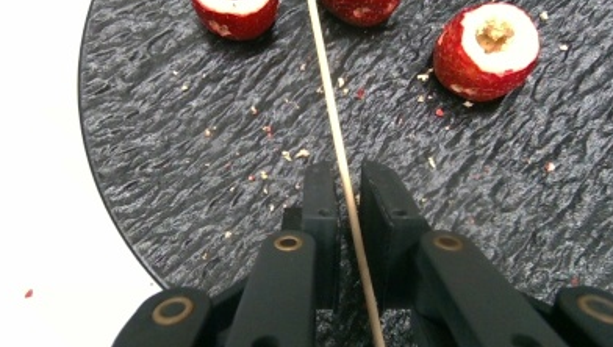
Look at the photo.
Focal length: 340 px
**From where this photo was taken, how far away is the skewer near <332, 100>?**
12.1 cm

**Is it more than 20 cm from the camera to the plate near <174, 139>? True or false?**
False

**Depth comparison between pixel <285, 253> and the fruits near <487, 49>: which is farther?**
The fruits near <487, 49>

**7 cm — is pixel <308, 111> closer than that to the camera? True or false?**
False

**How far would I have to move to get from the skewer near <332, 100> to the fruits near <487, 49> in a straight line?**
5.2 cm

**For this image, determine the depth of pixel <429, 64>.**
12.4 cm

